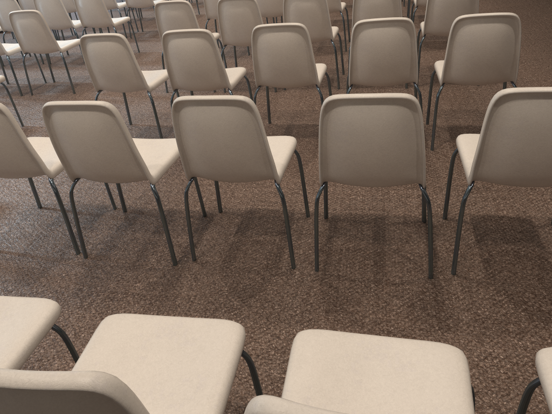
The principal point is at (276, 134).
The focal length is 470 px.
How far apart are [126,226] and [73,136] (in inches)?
32.5

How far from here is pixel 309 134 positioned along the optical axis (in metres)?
3.52

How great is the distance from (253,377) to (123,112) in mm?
3373

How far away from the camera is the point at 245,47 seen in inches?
237

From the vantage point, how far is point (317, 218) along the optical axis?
81.7 inches

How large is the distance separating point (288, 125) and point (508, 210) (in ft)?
5.70

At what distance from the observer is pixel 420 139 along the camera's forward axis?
5.87 feet

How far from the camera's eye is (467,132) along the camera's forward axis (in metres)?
3.31

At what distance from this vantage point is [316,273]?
2180 millimetres

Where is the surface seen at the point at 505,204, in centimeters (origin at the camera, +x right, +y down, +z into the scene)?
(122, 38, 251)

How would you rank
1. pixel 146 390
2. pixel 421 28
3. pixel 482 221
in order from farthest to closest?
pixel 421 28 > pixel 482 221 > pixel 146 390

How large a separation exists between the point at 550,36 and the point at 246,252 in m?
4.53

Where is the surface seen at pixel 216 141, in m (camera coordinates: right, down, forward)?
(-0.24, 0.03, 1.93)

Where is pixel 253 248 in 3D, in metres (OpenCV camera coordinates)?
(-0.12, 0.58, 2.39)

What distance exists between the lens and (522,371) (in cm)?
164

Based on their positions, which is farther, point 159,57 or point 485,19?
point 159,57

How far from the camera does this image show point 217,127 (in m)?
1.90

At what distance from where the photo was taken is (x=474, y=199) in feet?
8.47

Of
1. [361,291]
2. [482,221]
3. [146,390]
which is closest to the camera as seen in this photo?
[146,390]

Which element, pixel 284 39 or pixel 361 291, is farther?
pixel 284 39

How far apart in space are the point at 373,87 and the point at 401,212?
1.95 metres

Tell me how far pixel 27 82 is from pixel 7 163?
12.2 feet

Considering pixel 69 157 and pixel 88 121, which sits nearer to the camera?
pixel 88 121
